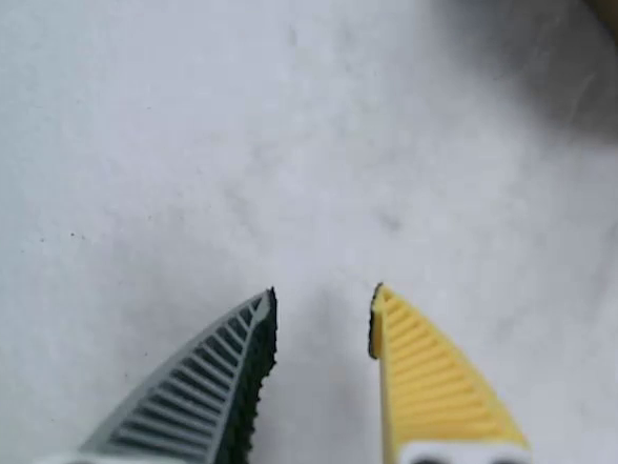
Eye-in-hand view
The distance from the camera to the white table @ <187, 137> is 9.1 inches.
From the camera, the point at <91, 53> is more distant than the point at <512, 296> by 4.3 inches.
The z-distance from the camera to the point at <96, 1> is 11.2 inches.
The photo places the point at <312, 419> at a depth of 7.1 inches.
The range from the camera to the point at <368, 271> is 7.2 inches.
